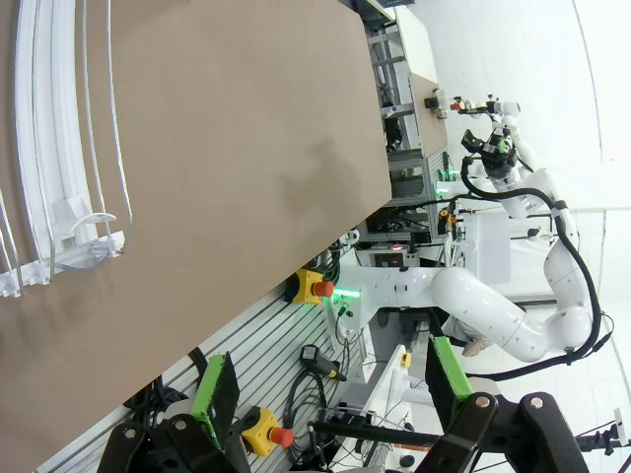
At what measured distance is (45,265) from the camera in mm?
252

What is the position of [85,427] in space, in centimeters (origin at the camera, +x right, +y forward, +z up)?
(-23.1, 27.1, -18.5)

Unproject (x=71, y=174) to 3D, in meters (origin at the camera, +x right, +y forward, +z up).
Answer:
(-0.229, 0.277, 0.063)

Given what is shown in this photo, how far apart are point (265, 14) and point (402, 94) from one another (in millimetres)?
3675

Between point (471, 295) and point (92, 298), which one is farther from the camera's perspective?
point (471, 295)

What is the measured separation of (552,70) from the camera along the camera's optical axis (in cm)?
287.9

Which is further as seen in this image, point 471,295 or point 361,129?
point 361,129

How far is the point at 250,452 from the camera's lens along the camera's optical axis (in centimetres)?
66.1

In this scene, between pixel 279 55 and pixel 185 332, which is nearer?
pixel 185 332

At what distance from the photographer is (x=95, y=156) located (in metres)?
0.30

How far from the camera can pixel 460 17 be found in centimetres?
318.1

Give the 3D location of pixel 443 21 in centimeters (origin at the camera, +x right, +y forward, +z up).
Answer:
(142.1, 329.9, 247.4)

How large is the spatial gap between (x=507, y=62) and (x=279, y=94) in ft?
12.09

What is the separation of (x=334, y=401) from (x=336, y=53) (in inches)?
38.08

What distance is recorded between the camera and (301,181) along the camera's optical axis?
64.2 cm

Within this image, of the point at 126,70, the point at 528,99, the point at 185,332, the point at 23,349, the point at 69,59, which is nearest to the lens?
the point at 23,349

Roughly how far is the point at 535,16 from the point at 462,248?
2.82 meters

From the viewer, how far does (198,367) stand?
0.58 meters

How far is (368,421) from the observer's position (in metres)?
0.93

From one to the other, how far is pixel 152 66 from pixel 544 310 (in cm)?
413.2

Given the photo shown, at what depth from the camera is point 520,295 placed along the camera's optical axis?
3444 mm

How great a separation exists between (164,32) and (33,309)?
34.9cm

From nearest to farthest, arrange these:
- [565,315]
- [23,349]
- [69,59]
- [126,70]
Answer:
[23,349], [69,59], [126,70], [565,315]
